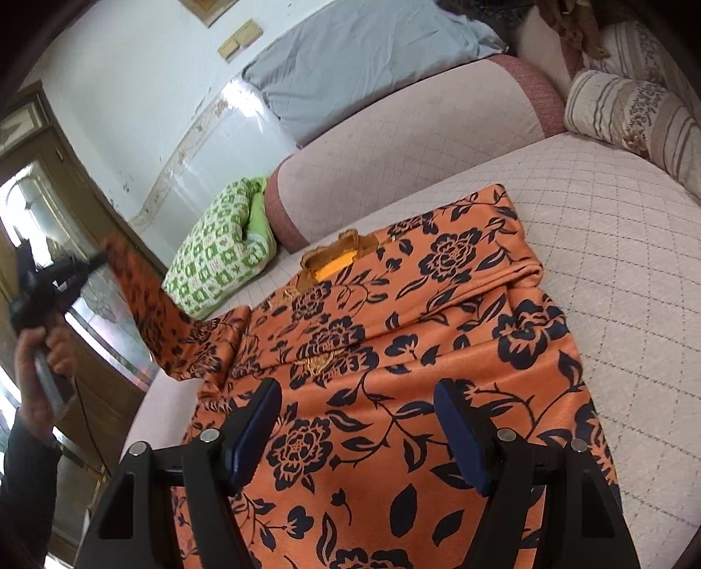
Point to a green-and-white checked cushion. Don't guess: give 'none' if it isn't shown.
(214, 258)
